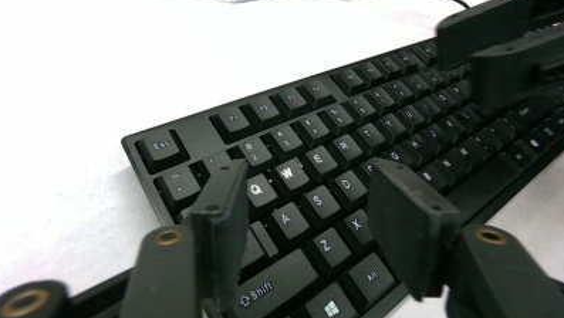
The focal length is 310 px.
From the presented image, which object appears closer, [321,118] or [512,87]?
[512,87]

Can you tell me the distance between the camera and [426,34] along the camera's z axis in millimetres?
298

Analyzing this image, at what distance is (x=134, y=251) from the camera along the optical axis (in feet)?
0.441

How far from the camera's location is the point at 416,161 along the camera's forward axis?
17.5 cm

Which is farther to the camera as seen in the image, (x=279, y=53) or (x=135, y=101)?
(x=279, y=53)

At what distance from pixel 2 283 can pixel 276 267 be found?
105 mm

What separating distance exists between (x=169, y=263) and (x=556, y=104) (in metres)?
0.308

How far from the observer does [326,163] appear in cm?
15.7

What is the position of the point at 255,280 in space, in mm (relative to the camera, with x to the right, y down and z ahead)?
(-11, 48, 120)

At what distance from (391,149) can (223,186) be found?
0.387 feet

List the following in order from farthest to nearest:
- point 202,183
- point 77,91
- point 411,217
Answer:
point 77,91 > point 202,183 > point 411,217

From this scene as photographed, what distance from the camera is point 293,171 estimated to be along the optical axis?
0.150 meters

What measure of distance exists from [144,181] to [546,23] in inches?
8.36

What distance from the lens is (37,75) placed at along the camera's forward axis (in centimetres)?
17.5

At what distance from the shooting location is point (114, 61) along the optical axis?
193 mm

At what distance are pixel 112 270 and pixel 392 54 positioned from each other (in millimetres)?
223

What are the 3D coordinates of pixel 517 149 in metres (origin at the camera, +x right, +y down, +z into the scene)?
(0.155, -0.006, 0.199)

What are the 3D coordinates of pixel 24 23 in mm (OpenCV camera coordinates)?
(-162, -85, 195)

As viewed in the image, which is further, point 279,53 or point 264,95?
point 279,53

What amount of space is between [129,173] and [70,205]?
28mm

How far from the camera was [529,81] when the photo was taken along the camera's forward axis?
0.125m

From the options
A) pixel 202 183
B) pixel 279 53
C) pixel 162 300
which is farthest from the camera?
pixel 279 53

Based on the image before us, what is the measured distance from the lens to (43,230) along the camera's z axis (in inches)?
5.17
